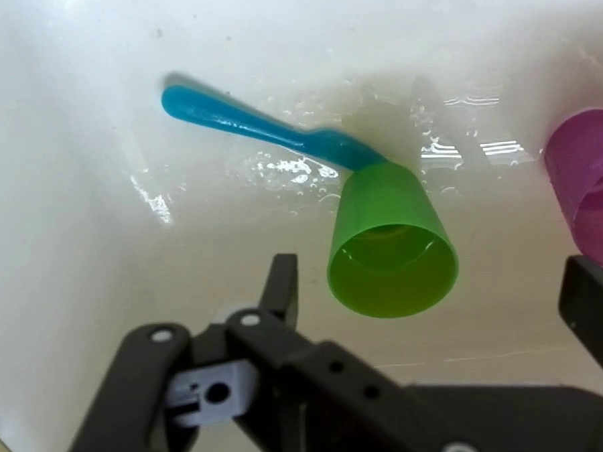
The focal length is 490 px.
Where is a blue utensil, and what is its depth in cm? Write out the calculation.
Pixel: (238, 121)
Endpoints: (162, 96), (382, 161)
Size in the image = sqrt((382 - 162)**2 + (161 - 96)**2) = 229 px
Real size ~ 14.8 cm
Depth = focal length * real size / size in the image = 490 * 14.8 / 229 = 31.7 cm
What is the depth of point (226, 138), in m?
0.332
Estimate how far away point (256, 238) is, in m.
0.378
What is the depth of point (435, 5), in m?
0.281
